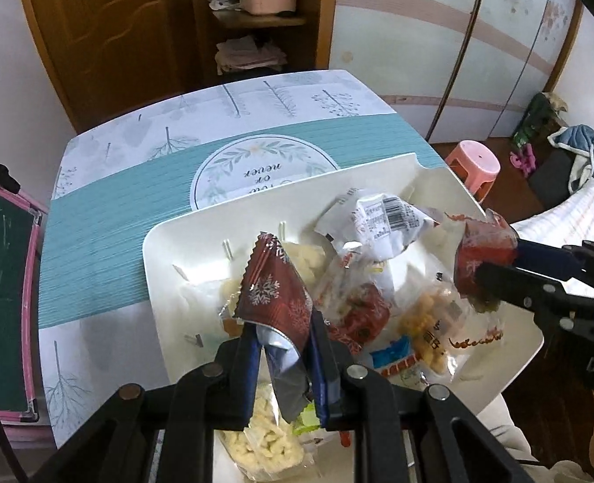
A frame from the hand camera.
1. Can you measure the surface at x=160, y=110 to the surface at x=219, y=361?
52.6 centimetres
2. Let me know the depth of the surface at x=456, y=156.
106.8 centimetres
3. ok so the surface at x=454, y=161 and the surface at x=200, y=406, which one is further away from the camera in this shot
The surface at x=454, y=161
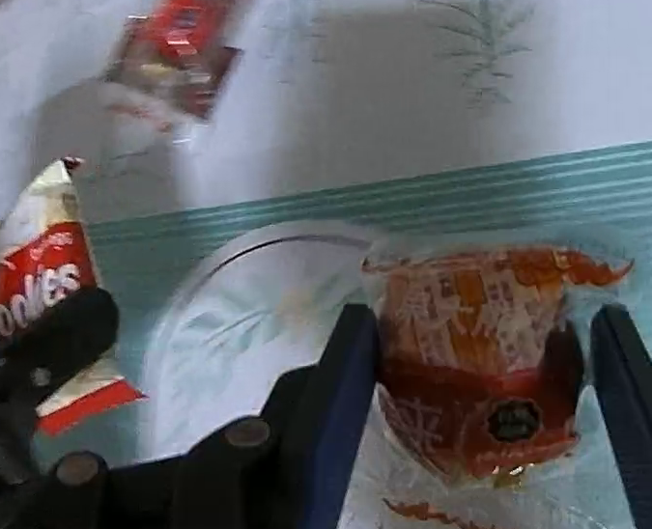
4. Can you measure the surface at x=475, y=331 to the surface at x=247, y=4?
21.5 centimetres
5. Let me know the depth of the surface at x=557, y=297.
10.9 centimetres
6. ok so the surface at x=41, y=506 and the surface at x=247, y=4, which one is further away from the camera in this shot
The surface at x=247, y=4
